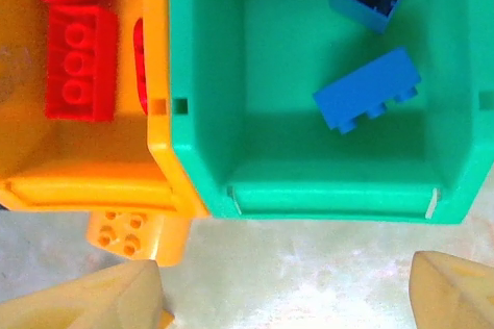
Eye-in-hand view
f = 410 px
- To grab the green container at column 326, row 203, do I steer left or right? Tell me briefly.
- I'd say right.
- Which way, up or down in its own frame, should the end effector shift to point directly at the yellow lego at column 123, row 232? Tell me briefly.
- Move the gripper down.
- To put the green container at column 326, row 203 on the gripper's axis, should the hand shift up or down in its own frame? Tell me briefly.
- You'd move down.
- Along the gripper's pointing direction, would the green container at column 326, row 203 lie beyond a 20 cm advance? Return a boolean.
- False
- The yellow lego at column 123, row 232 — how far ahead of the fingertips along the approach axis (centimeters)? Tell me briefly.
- Something like 11.2 cm.
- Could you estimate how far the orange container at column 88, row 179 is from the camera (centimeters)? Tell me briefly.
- Somewhere near 20.6 cm.
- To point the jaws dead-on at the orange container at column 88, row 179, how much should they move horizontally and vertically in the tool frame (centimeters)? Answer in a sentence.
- Move the gripper 9.8 cm to the left and 4.4 cm down.
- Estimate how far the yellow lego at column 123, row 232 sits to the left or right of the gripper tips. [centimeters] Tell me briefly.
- Something like 9.0 cm to the left.
